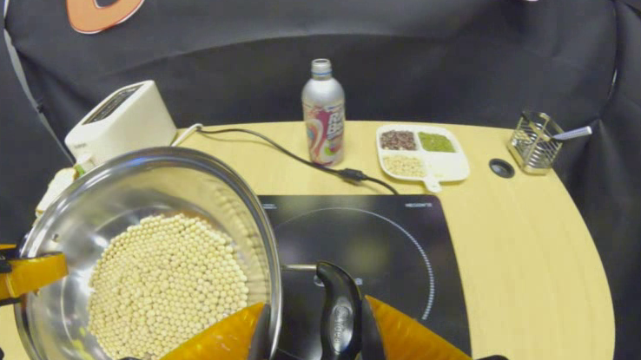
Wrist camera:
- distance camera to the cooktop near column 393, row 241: 310 millimeters
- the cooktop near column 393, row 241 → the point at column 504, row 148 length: 383 millimeters
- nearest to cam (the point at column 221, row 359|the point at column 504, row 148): the point at column 221, row 359
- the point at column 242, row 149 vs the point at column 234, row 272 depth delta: 349 millimeters
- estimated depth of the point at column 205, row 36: 537 millimeters
